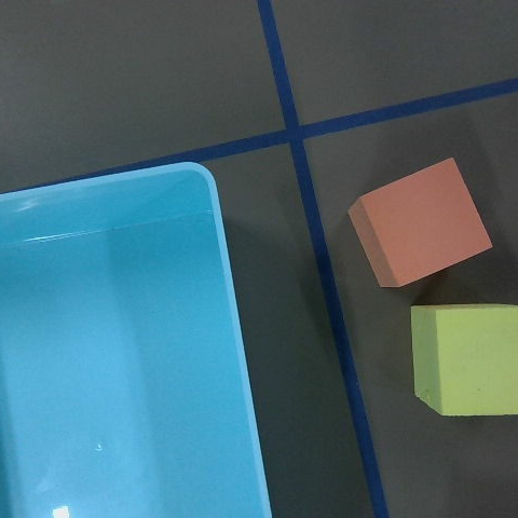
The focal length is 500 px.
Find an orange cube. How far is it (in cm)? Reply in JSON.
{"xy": [418, 220], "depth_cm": 30.5}
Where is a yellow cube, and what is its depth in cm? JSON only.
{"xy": [476, 358], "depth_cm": 30.0}
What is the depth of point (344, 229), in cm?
36.1
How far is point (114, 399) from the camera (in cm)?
35.4
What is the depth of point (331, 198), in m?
0.362
